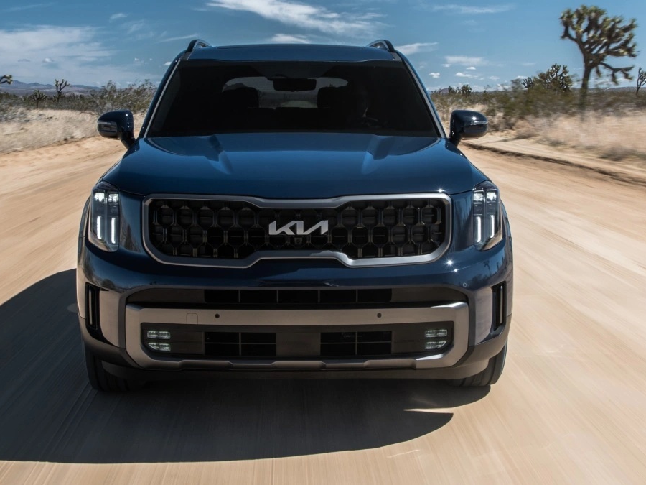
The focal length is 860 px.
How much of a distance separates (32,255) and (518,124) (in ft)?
77.8

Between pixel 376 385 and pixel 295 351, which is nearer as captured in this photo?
pixel 295 351

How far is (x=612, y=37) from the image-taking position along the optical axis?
50384 millimetres

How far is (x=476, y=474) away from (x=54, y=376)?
6.90 ft

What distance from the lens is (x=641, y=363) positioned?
14.5 ft

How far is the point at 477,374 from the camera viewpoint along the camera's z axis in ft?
12.7

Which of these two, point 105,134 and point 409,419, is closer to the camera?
point 409,419

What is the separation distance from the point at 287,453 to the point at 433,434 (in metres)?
0.61

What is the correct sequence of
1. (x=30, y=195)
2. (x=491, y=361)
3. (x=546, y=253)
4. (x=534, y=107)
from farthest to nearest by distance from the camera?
(x=534, y=107) → (x=30, y=195) → (x=546, y=253) → (x=491, y=361)

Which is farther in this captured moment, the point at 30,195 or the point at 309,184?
the point at 30,195

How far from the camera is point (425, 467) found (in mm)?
3149

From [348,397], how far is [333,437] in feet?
1.54

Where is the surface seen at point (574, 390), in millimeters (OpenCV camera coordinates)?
(1151, 677, 3986)

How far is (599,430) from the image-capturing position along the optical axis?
3.52 m

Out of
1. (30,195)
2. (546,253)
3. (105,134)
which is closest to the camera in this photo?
(105,134)

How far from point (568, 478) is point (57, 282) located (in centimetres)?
413

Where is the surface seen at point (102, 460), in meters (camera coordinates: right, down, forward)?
(-0.82, 0.81, 3.17)

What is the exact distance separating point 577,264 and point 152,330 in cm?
447

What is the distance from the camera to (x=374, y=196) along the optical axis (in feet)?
10.8

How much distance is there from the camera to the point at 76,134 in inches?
1131

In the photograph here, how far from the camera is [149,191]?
3342mm

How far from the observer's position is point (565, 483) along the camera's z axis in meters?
3.02

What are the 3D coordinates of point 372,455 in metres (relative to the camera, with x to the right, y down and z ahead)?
(0.19, 0.80, 3.25)
